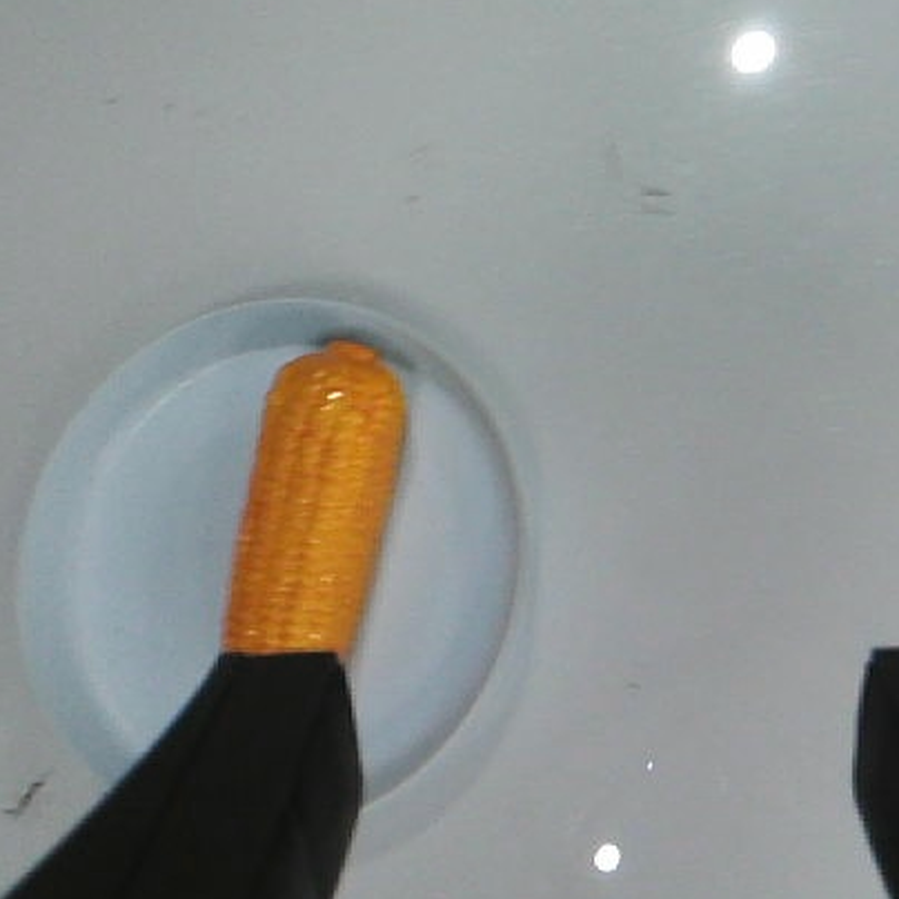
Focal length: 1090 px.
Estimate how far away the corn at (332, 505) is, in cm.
35.3
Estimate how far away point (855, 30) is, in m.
0.395
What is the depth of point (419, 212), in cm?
40.7
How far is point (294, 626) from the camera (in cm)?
35.0
